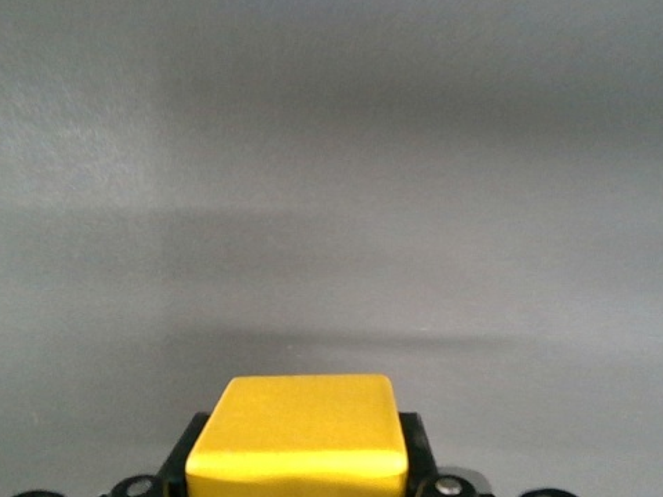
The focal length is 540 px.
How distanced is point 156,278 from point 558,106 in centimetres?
20.2

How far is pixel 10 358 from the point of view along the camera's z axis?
257 mm

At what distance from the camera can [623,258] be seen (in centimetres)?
25.6

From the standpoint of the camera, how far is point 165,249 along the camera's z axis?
0.821 ft

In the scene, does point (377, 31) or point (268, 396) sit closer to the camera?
point (268, 396)

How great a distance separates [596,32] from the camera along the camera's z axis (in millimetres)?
240

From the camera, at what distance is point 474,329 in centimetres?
26.0

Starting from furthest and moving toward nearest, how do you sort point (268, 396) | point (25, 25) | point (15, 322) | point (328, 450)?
point (15, 322) → point (25, 25) → point (268, 396) → point (328, 450)

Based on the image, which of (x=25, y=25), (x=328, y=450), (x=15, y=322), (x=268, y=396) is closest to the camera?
(x=328, y=450)

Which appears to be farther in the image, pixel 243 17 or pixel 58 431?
pixel 58 431

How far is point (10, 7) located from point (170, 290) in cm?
14.2

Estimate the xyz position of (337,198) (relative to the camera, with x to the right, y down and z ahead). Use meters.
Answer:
(0.003, -0.023, 0.248)

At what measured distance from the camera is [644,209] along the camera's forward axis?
25.2cm

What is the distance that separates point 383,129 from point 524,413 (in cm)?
15.8

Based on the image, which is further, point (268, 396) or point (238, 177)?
point (238, 177)

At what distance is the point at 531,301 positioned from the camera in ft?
0.848

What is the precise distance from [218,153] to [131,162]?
4.0 centimetres

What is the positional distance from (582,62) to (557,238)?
80 mm

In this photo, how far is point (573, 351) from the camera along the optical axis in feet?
0.863

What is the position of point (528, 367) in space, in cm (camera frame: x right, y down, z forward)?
(9.8, 6.0, 26.4)

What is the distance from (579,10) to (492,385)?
0.588 feet

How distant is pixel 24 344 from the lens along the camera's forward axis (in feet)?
0.840

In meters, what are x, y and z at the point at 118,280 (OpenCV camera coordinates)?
(-0.101, 0.015, 0.252)
